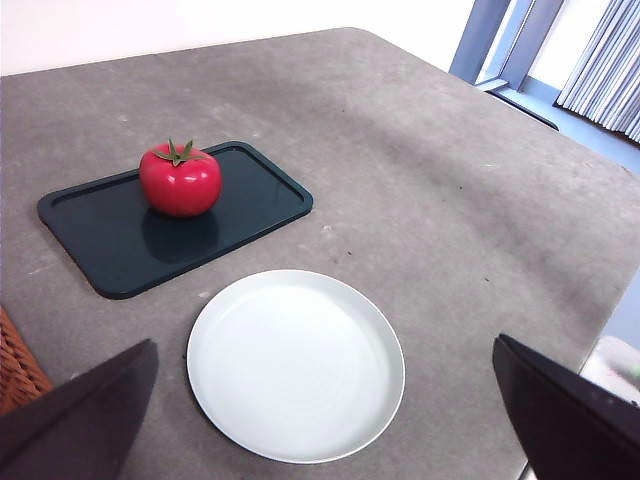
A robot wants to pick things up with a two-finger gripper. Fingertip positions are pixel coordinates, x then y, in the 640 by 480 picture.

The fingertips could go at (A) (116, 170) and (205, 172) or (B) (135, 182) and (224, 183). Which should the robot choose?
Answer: B

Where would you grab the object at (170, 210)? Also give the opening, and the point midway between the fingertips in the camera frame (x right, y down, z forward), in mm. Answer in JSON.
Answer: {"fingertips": [[136, 178], [224, 182]], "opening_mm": 90, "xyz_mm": [-158, -65, 491]}

